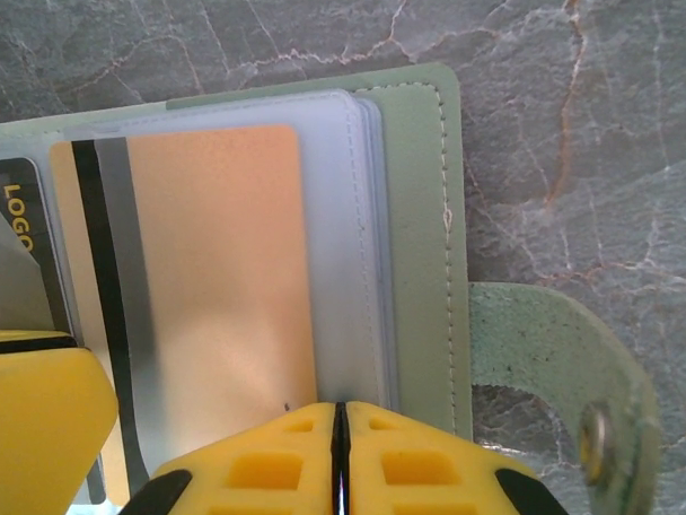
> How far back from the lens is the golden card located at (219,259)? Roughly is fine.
The golden card located at (219,259) sits about 87 mm away.
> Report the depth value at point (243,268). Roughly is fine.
Estimated at 87 mm.
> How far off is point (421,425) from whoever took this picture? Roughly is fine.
It's about 77 mm away.
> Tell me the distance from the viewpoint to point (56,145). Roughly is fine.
Roughly 88 mm.
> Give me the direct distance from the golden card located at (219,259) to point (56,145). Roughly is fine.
Roughly 41 mm.
